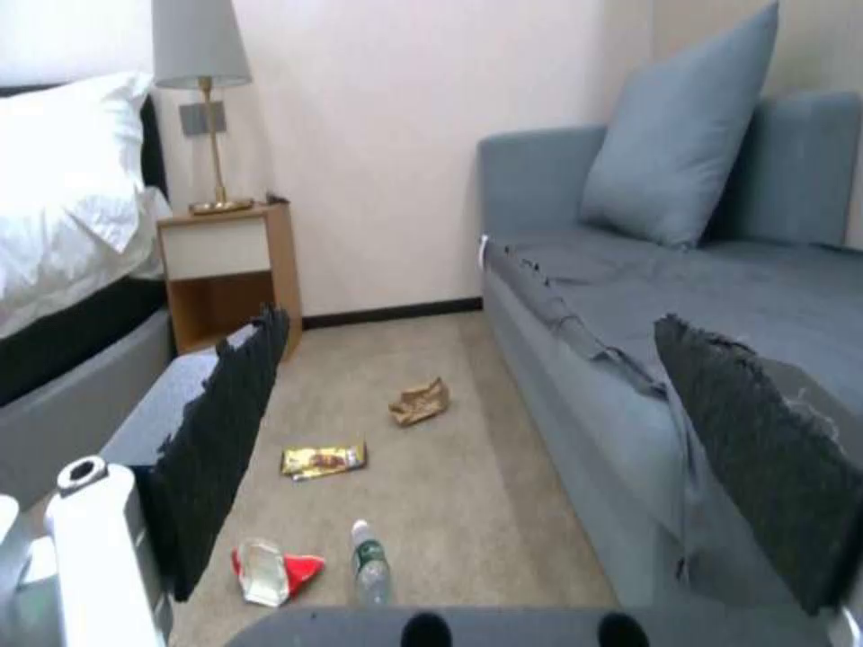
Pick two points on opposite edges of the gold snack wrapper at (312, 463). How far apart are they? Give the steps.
Actual size ~ 20.5 cm
Endpoints: (282, 466), (366, 459)
Apparent size = sqrt((366 - 282)**2 + (466 - 459)**2) = 84 px
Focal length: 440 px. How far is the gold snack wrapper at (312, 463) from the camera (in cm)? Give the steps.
Distance = focal length * actual size / apparent size = 440 * 20.5 / 84 = 107.4 cm
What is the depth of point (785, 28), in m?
1.229
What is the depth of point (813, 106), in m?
1.029
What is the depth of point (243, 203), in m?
1.638
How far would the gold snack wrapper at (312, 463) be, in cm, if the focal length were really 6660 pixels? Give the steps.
Distance = focal length * actual size / apparent size = 6660 * 20.5 / 84 = 1625.4 cm
